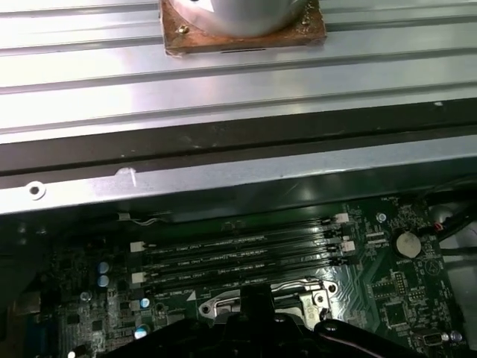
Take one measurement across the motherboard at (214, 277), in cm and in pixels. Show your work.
True size ≈ 30.4 cm
Endpoints: (43, 277), (447, 277)
Apparent size = 447 - 43 = 404 px
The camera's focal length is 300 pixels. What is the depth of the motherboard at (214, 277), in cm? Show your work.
Depth = focal length * true size / apparent size = 300 * 30.4 / 404 = 22.6 cm
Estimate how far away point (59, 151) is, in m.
0.077
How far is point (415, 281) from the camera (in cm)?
22.9
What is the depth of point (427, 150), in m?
0.088
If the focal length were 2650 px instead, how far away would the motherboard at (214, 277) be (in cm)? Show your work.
Depth = focal length * true size / apparent size = 2650 * 30.4 / 404 = 199.4 cm
